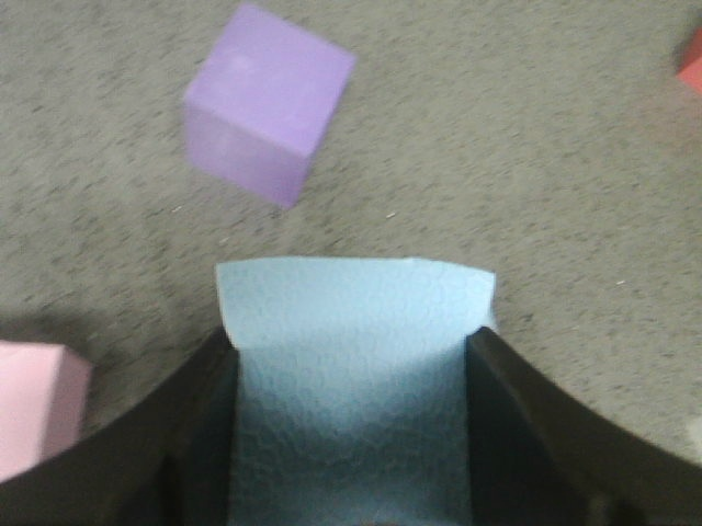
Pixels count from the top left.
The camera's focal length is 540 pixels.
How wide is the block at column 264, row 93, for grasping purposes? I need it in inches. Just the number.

2.3

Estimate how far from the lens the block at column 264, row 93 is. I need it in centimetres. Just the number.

23.7

